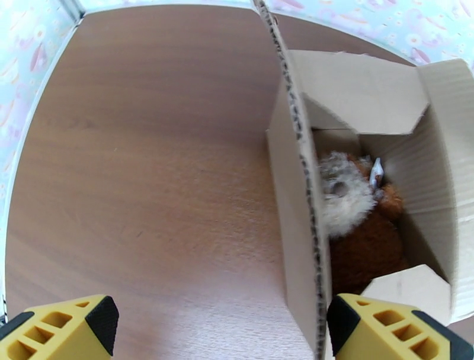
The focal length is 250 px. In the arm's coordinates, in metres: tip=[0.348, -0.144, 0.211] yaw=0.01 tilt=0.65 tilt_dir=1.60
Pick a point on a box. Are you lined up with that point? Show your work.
Box: pixel (405, 115)
Spot straight below the gripper: (227, 257)
Error right in the image ≈ 0.134 m
Error up in the image ≈ 0.110 m
Image right, in the arm's axes = (cos(yaw), sin(yaw)) = (cos(0.01), sin(0.01)) = (1.000, 0.010)
Image up, in the arm's axes = (-sin(yaw), cos(yaw)) = (-0.010, 1.000)
Move = error right × image right + error up × image up = 0.134 × (1.000, 0.010) + 0.110 × (-0.010, 1.000) = (0.133, 0.111) m
Goal = tip + move = (0.348, -0.144) + (0.133, 0.111) = (0.481, -0.033) m
Length of the move = √(0.133² + 0.111²) = 0.173 m
Lined up (within 0.02 m)? 0.173 ≥ 0.02, so no
